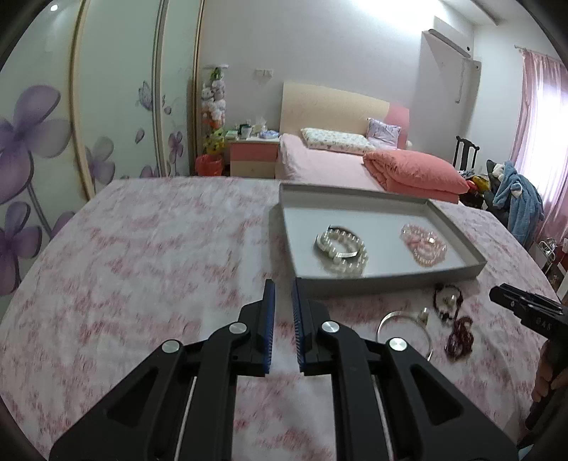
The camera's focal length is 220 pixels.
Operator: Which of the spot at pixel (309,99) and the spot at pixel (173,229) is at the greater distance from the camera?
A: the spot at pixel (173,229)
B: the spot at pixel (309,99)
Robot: B
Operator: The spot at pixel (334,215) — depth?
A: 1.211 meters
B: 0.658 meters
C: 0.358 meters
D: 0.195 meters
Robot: C
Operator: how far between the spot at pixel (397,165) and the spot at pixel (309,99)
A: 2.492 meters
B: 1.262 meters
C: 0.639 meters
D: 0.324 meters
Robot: B
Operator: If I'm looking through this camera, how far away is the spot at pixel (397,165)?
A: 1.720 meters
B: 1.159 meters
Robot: B
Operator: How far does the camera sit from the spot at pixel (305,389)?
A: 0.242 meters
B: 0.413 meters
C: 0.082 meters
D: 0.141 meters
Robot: D
